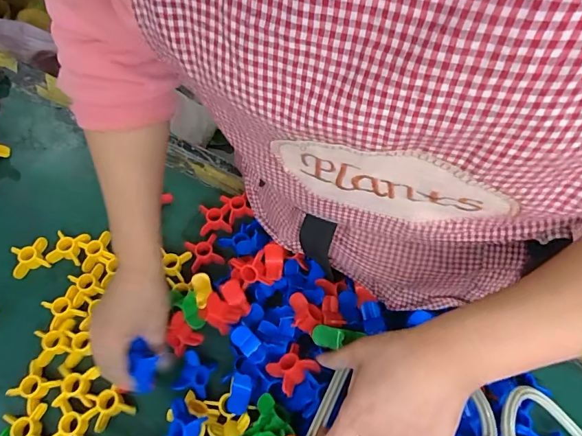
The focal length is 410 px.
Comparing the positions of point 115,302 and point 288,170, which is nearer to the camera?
point 288,170

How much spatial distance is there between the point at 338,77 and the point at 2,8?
1.572 m

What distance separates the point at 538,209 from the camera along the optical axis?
0.205 meters

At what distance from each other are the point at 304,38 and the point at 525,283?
0.720 feet

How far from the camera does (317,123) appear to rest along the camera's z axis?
18.8 centimetres

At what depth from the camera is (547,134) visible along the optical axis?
0.506ft

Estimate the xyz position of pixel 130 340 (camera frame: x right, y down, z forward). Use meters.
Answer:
(-0.148, 0.112, 0.369)

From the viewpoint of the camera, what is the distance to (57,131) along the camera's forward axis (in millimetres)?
609

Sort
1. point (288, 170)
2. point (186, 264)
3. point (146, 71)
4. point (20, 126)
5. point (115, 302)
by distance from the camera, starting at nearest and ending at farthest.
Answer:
1. point (288, 170)
2. point (146, 71)
3. point (115, 302)
4. point (186, 264)
5. point (20, 126)

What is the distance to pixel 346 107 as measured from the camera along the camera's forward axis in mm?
174

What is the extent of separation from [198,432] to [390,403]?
0.198 meters

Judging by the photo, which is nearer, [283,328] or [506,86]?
[506,86]

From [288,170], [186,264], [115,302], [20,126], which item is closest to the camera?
[288,170]

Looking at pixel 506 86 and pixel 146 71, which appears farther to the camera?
pixel 146 71

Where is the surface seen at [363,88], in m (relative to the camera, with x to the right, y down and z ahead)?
(0.028, -0.051, 0.166)

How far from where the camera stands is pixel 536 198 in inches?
7.75

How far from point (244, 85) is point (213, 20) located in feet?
0.100

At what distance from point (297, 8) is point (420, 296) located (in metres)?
0.321

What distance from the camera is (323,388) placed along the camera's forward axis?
381mm

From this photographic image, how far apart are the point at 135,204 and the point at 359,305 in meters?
0.257

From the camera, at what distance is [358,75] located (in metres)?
0.166

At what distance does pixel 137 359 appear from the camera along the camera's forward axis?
0.375 metres

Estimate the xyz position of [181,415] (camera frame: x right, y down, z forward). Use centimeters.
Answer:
(-10.4, 18.7, 38.5)
